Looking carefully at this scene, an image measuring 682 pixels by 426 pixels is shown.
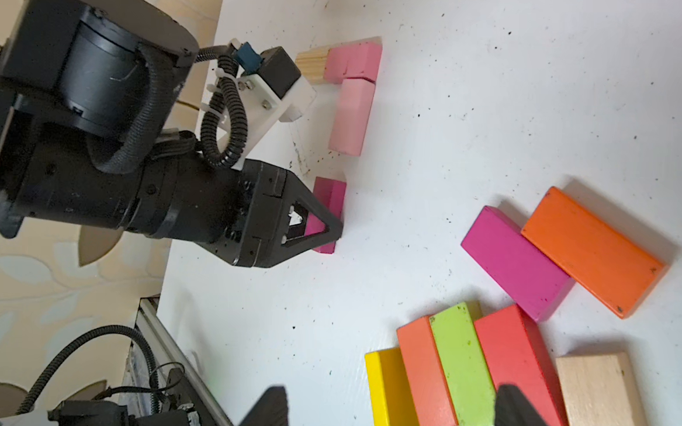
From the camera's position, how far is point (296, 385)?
14.22 inches

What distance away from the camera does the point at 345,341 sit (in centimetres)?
31.8

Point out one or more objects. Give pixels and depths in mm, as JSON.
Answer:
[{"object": "plain wood block", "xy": [311, 62], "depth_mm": 383}, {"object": "pink block", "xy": [359, 59], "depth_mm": 327}]

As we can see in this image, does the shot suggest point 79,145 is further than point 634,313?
Yes

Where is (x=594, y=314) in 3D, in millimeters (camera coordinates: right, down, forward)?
(126, 47, 184)

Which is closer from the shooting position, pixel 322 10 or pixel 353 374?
pixel 353 374

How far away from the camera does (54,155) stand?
0.745 feet

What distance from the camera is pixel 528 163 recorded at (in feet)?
0.710

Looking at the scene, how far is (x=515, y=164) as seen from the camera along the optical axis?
223 mm

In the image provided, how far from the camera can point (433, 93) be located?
0.906 ft

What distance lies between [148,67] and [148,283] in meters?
0.624

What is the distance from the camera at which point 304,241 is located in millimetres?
314

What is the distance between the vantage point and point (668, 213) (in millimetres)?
163

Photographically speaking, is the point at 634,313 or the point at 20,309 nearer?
the point at 634,313

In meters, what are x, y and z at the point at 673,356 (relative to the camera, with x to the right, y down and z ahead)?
(0.145, 0.058, 0.158)

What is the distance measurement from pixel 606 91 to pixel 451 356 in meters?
0.160

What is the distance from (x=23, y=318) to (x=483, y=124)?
72.5 cm

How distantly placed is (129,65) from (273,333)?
266 millimetres
